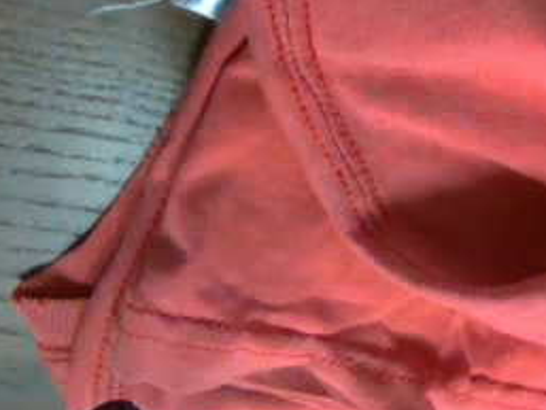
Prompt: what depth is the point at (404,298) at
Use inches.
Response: 7.1 inches

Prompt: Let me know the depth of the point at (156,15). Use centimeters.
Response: 16.1 centimeters

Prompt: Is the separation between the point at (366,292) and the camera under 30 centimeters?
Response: Yes

